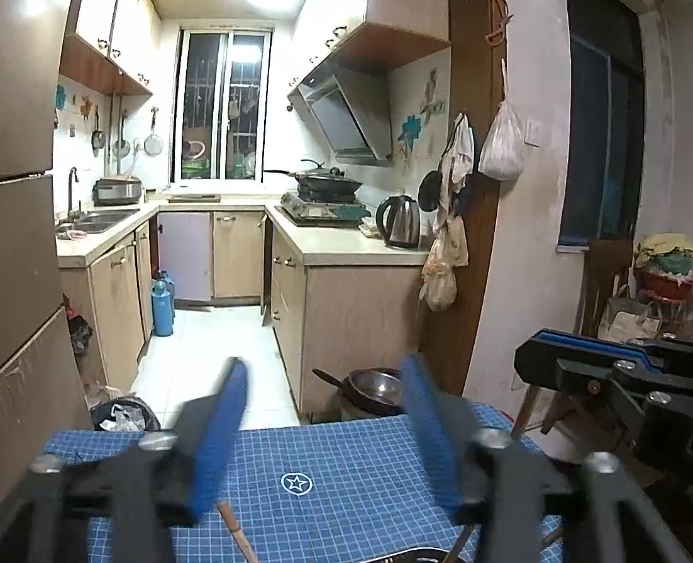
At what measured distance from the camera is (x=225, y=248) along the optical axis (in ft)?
8.746

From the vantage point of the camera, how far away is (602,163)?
1459mm

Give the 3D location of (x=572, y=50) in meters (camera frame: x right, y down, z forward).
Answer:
(0.976, -0.966, 1.212)

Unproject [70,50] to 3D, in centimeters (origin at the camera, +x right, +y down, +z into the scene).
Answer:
(-121.2, -102.8, 115.0)

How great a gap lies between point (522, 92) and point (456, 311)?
0.837 metres

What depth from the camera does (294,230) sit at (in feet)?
5.849

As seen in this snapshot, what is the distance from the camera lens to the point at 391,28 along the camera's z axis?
1223 mm

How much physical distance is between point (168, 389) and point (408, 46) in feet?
6.475

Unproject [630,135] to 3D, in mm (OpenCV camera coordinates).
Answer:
(1501, -746, 1512)

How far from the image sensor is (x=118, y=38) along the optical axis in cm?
146.7

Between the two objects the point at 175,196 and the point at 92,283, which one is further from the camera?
the point at 175,196

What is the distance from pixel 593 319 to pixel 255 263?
2209mm

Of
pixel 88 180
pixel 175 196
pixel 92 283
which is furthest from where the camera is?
pixel 175 196

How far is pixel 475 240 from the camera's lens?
128.9 centimetres

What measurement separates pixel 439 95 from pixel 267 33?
6.855 ft

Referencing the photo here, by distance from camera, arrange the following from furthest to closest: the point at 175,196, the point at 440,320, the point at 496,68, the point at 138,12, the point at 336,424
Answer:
the point at 175,196
the point at 138,12
the point at 440,320
the point at 496,68
the point at 336,424

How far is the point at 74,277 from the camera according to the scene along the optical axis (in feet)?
3.749

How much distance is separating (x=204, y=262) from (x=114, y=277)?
1224 mm

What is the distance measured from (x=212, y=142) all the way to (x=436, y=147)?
214.9cm

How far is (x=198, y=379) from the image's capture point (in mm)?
1896

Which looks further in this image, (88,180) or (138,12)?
(88,180)

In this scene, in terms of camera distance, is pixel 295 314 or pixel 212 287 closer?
pixel 295 314

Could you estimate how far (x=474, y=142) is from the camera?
1.210 metres
